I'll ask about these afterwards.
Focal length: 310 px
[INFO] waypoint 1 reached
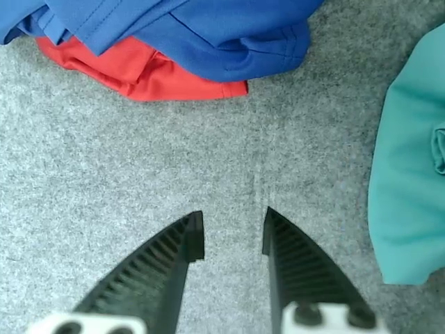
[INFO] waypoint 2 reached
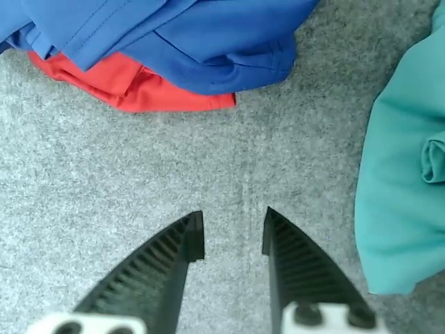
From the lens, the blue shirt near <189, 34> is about 18.0 centimeters away.
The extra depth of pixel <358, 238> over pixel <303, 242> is 11.7 centimeters.
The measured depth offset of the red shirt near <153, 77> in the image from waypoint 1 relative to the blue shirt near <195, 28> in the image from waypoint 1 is 4.5 centimeters.
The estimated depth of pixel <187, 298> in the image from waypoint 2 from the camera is 26.3 centimeters.
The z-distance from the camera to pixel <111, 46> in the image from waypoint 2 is 17.7 centimeters.
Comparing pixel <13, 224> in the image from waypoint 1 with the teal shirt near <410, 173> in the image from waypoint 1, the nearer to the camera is the teal shirt near <410, 173> in the image from waypoint 1.
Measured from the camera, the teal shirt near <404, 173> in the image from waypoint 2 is 21.6 centimeters away.
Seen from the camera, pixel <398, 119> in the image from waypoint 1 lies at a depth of 21.4 centimeters.
